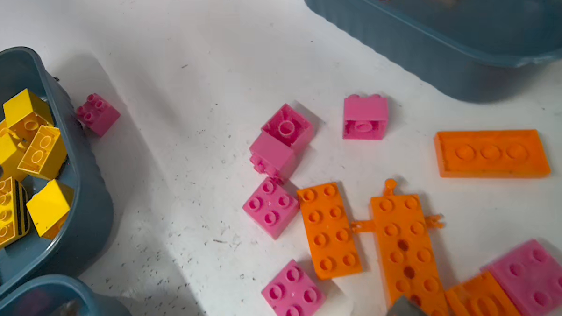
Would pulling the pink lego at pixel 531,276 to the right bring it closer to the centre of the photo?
No
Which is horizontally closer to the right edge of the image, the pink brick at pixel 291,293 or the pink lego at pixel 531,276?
The pink lego
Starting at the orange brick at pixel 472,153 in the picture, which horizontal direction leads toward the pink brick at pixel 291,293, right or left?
Left
